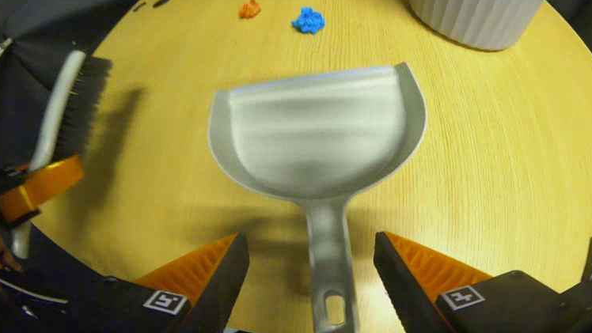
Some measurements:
How long would a straight line from the orange scrap at x=248, y=7 to the grey dustpan at x=319, y=132 be?
=> The actual distance between the orange scrap at x=248, y=7 and the grey dustpan at x=319, y=132 is close to 272 mm.
the depth at point x=420, y=39?
=> From the look of it, point x=420, y=39 is 259 mm from the camera.
If I'm looking through this camera, how far away is the grey dustpan at x=319, y=132?
=> The distance from the camera to the grey dustpan at x=319, y=132 is 240 mm.
Tell me the distance from the camera to the orange scrap at x=248, y=7.
=> Seen from the camera, the orange scrap at x=248, y=7 lies at a depth of 317 mm.
What's the camera's distance to the blue scrap at x=308, y=20?
=> In camera coordinates, the blue scrap at x=308, y=20 has a depth of 277 mm.
If I drew a straight line from the blue scrap at x=308, y=20 to point x=111, y=88, how long would it be?
=> The segment joining the blue scrap at x=308, y=20 and point x=111, y=88 has a length of 364 mm.
